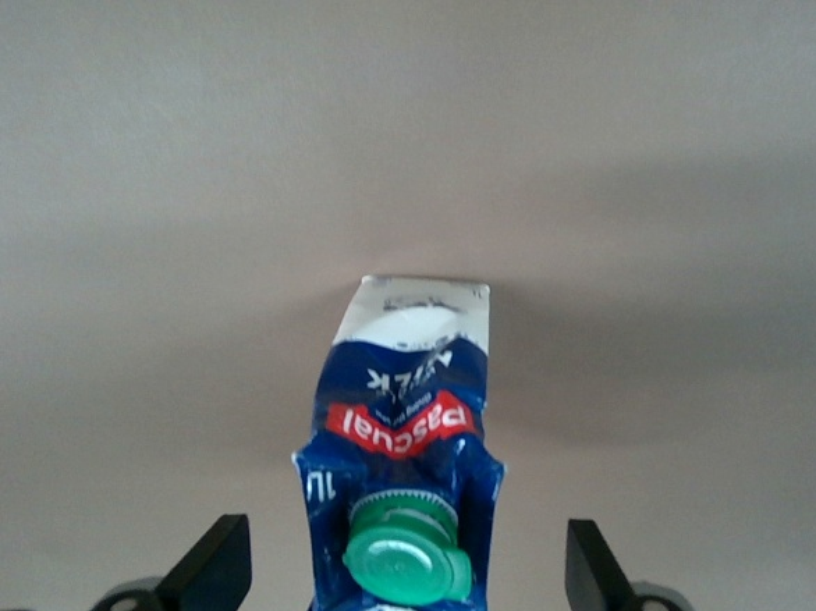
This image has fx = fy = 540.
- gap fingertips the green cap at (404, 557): 29 millimeters
